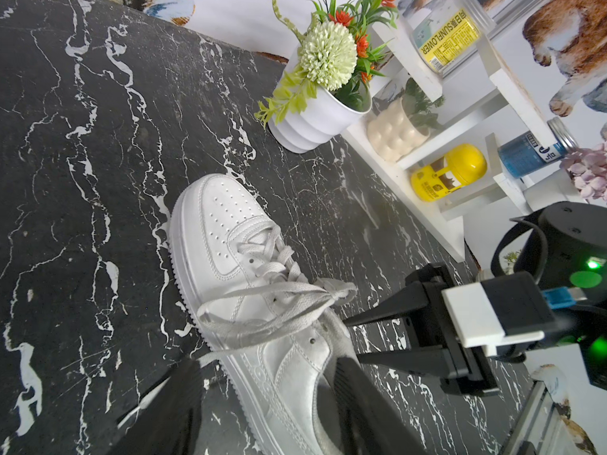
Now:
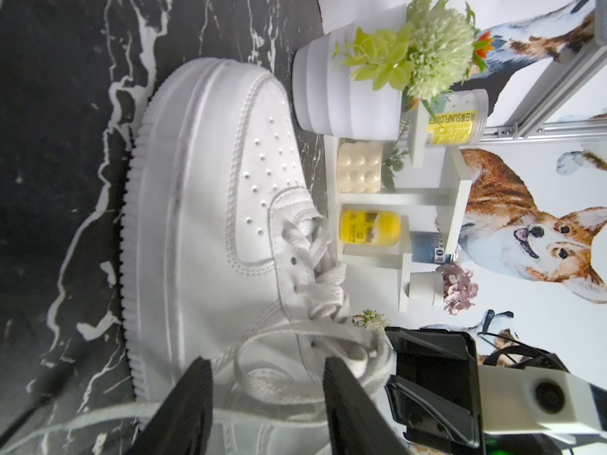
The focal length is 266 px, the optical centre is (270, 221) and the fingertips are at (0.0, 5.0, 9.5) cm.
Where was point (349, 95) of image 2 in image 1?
[304, 119]
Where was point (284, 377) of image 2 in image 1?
[261, 322]
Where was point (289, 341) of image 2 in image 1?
[260, 302]
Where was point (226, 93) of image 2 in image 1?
[189, 203]
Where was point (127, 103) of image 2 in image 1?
[161, 233]
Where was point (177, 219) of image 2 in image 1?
[189, 270]
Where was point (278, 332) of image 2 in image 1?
[251, 300]
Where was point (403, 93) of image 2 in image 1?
[329, 93]
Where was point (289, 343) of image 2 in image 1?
[261, 303]
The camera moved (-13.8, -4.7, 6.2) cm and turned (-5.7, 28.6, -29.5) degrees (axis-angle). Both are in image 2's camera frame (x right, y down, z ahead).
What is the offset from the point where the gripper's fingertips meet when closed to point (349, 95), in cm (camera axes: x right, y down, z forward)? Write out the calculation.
In image 1: (304, 119)
Lens distortion: small
Without the rotation = (304, 119) rotated by (5.7, -28.6, 29.5) degrees = (229, 84)
Parallax in x = 229 - 349 = -120 px
Pixels from centre = 229 - 270 = -41 px
Depth = (focal length · move right - pixels from centre · move ahead) / parallax = (266 · (-13.8) - (-41) · 6.2) / (-120) = (-3670.8 - (-254.2)) / (-120) = -3416.6 / (-120) = 28.5 cm
Right of the camera ≈ 8.5 cm
Down from the camera ≈ -12.7 cm
Offset = (right, down, depth) - fingertips = (8.5, -12.7, 28.5) - (0.0, 5.0, 9.5) = (8.5, -17.7, 19.0) cm
Between the fingers? no
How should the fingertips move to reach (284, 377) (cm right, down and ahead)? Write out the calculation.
In image 1: (261, 322)
Lens distortion: small
Without the rotation = (261, 322) rotated by (5.7, -28.6, 29.5) degrees = (67, 253)
Parallax in x = 67 - 284 = -217 px
Pixels from centre = 67 - 270 = -203 px
Depth = (focal length · move right - pixels from centre · move ahead) / parallax = (266 · (-13.8) - (-203) · 6.2) / (-217) = (-3670.8 - (-1258.6)) / (-217) = -2412.2 / (-217) = 11.1 cm
Right of the camera ≈ 0.6 cm
Down from the camera ≈ 6.1 cm
Offset = (right, down, depth) - fingertips = (0.6, 6.1, 11.1) - (0.0, 5.0, 9.5) = (0.6, 1.1, 1.6) cm
Between the fingers? maybe
